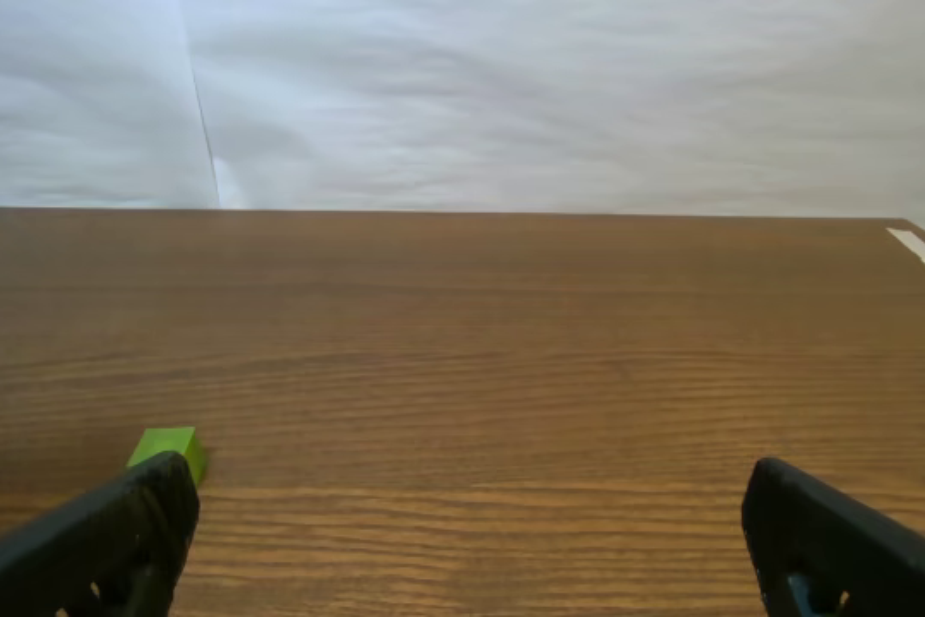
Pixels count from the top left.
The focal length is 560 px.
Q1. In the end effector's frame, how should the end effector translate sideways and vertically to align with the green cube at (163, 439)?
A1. 16.9 cm left and 13.1 cm down.

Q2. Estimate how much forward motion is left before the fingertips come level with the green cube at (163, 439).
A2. Roughly 15.9 cm.

